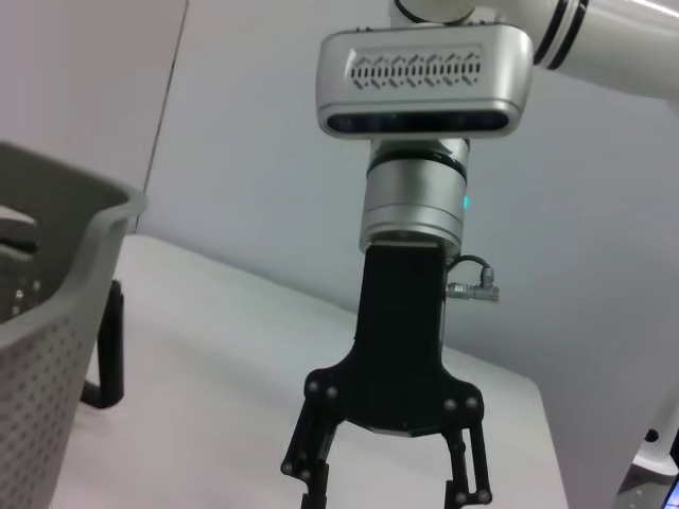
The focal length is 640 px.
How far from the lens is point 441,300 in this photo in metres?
0.335

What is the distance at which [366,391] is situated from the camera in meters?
0.324

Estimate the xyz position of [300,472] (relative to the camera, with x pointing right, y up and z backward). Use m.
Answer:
(-0.016, -0.108, -0.328)

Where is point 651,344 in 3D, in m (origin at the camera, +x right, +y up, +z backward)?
(0.404, -0.108, -0.825)

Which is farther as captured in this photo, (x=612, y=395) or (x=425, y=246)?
(x=612, y=395)

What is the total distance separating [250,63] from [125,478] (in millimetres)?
576

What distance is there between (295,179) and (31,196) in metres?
0.512

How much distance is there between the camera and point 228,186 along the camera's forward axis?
0.876 meters

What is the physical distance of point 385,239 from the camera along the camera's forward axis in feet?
1.148

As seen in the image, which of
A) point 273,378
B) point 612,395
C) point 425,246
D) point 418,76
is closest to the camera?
point 418,76

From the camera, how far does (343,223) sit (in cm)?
86.1

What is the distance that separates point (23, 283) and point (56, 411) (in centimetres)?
9.3

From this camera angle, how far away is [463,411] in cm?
31.1

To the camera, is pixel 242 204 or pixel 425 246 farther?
pixel 242 204

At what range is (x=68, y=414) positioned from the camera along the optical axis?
0.341 metres

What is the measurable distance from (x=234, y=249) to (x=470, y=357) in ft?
1.141

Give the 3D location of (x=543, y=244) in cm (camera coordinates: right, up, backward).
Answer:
(26.7, 1.9, -82.0)

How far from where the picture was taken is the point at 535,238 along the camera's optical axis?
2.690 ft

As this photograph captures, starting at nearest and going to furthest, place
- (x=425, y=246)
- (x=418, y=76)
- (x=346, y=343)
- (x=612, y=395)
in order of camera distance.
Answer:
(x=418, y=76)
(x=425, y=246)
(x=346, y=343)
(x=612, y=395)

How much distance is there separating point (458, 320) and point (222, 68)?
45.4cm

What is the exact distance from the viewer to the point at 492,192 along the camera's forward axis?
0.817 metres

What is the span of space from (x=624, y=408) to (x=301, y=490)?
1.833ft

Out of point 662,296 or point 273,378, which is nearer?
point 273,378
